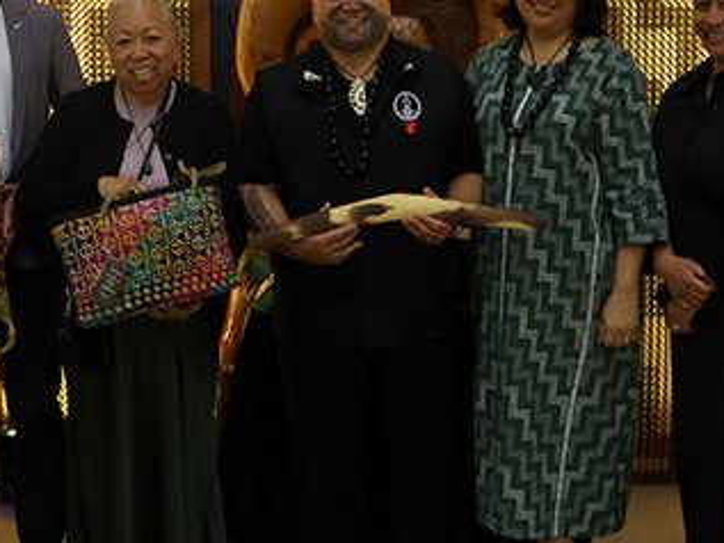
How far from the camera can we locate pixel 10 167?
3397mm

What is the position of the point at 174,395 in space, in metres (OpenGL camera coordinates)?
(-0.48, -0.31, -3.27)

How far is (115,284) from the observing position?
305 centimetres

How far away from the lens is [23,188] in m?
3.19

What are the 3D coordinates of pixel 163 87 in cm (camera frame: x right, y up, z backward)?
(-51, 47, -319)

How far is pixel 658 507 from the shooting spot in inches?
177

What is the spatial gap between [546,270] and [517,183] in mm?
225

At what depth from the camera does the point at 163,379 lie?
10.7ft

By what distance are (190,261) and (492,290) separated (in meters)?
0.77

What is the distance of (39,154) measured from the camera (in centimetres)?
319

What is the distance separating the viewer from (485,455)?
331 cm

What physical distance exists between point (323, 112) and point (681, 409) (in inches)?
45.5

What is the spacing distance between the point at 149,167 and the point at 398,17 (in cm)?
128

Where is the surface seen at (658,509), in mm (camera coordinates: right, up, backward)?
(1001, -797, -4473)

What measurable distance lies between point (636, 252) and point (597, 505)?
0.65 meters

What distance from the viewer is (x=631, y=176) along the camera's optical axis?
3.10 meters

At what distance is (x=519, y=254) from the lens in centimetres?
319

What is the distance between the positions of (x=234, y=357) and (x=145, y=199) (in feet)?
2.64
